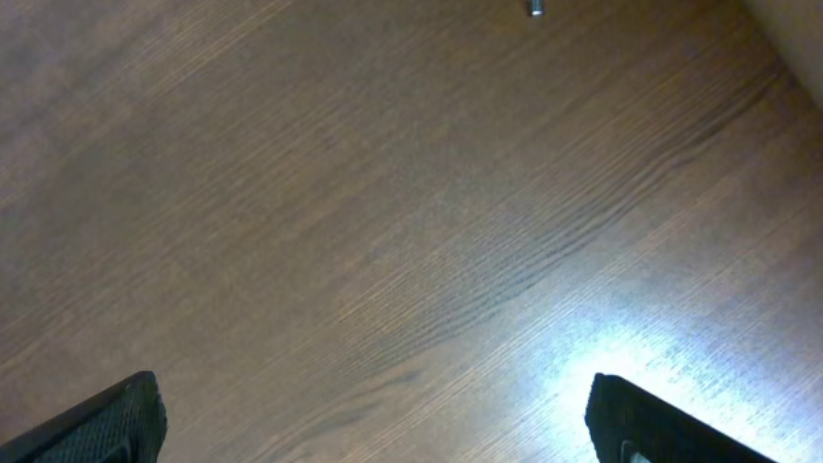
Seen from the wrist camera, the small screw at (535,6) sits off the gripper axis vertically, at 3in up.
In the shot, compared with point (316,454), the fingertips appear higher.
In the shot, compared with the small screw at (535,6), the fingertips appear lower.
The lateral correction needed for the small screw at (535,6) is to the right.
